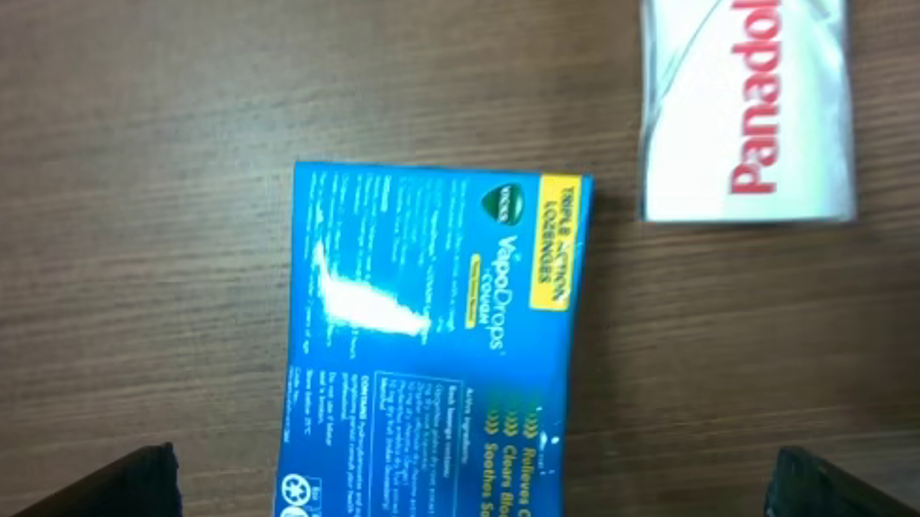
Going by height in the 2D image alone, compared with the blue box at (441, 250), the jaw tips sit lower.
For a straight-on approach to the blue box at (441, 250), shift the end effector 0.3 inches to the left and 0.2 inches up.
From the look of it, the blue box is 6.1 inches from the camera.
